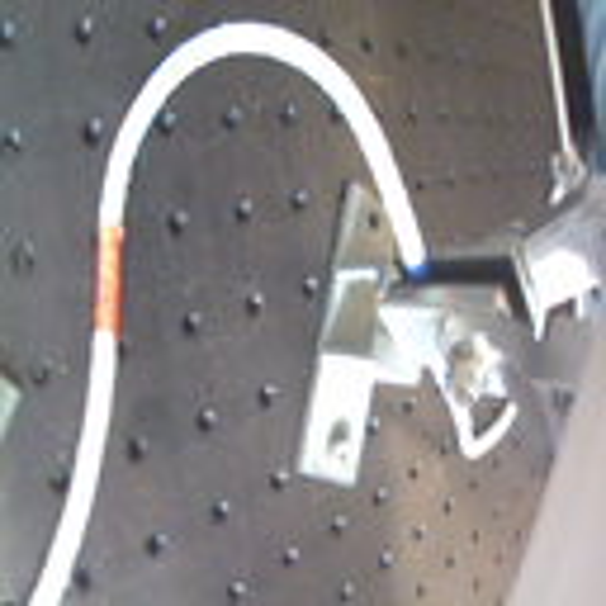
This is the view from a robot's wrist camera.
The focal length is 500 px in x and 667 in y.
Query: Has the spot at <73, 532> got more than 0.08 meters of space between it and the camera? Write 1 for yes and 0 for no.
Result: 1
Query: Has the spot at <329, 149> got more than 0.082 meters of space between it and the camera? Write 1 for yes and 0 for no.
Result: 1
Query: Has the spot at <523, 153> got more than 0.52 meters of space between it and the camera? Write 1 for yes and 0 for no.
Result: 0
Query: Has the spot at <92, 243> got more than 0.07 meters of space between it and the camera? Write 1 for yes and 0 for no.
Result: 1
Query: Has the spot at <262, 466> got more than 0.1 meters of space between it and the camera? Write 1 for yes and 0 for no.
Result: 1
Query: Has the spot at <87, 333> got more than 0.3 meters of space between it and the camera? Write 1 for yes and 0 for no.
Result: 0
